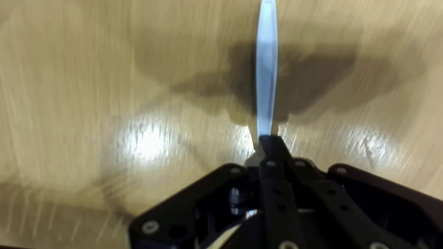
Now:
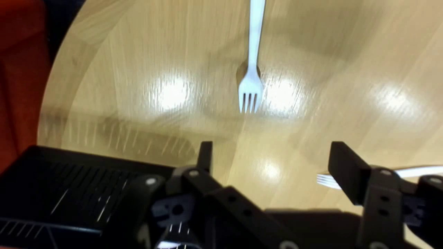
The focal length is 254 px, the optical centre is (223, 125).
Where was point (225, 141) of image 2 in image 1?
hidden
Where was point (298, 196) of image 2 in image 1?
out of view
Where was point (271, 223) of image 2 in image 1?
on the gripper
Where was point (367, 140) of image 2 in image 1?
hidden
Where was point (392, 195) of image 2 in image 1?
on the gripper
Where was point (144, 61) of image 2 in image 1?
[61, 89]
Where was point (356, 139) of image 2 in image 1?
hidden
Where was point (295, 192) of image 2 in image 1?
out of view
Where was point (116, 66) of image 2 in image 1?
[11, 96]
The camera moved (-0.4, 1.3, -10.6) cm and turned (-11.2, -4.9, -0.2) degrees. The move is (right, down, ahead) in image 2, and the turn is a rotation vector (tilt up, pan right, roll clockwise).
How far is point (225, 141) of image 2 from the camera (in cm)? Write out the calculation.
In image 1: hidden, so can't triangulate
Depth by eye ≈ 32.5 cm
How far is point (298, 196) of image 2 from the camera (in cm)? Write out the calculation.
In image 1: out of view, so can't triangulate
Depth by eye ≈ 38.7 cm
